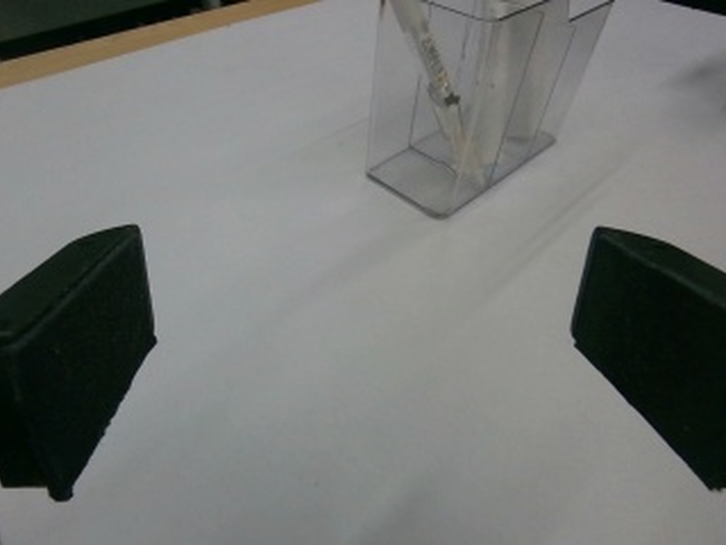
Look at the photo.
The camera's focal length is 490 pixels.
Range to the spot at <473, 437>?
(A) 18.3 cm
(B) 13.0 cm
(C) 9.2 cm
A
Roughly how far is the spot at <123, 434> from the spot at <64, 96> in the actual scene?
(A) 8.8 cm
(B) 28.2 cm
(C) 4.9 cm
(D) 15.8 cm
B
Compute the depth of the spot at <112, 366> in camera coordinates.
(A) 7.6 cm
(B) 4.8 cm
A
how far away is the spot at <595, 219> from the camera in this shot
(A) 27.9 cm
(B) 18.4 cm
A
